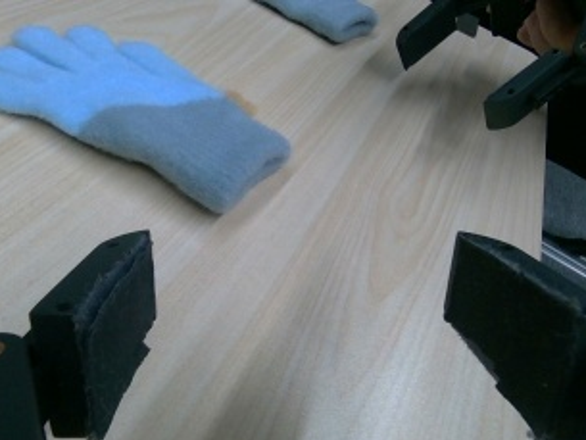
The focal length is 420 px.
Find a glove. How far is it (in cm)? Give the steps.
Pixel: (108, 91)
Opposite edges: (4, 48), (276, 170)
Size in pixels = √((276 - 4)² + (170 - 48)²) = 298 px
Real size ≈ 13.4 cm
Depth = focal length × real size / size in pixels = 420 × 13.4 / 298 = 18.9 cm
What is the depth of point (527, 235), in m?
0.212
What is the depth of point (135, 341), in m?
0.084
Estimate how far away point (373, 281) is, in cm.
16.8
